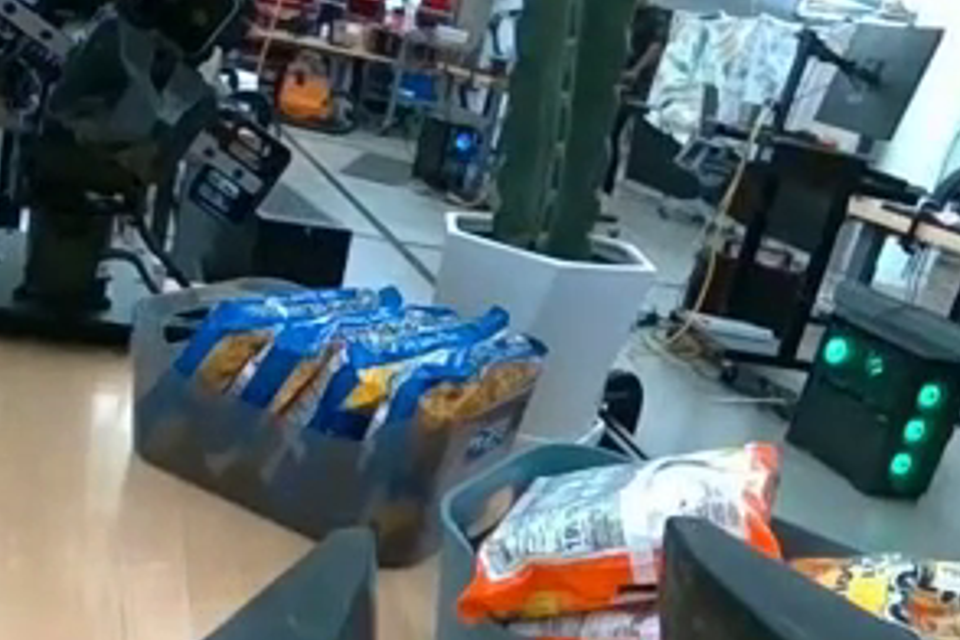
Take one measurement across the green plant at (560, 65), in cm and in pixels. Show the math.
Physical size ≈ 6.3 cm
Opposite edges: (516, 60), (619, 73)
Size in the image = √((619 − 516)² + (73 − 60)²) = 104 px
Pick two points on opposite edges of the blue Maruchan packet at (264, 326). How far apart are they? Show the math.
Physical size ≈ 10.5 cm
Opposite edges: (174, 370), (345, 288)
Size in the image = √((345 − 174)² + (370 − 288)²) = 190 px
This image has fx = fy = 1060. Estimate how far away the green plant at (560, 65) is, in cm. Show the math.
Depth = focal length × physical size / size in the image = 1060 × 6.3 / 104 = 64.2 cm
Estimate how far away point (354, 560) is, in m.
0.10
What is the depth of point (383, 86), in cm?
501.4
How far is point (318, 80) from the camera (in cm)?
497.9
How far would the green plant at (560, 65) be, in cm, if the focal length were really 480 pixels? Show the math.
Depth = focal length × physical size / size in the image = 480 × 6.3 / 104 = 29.1 cm
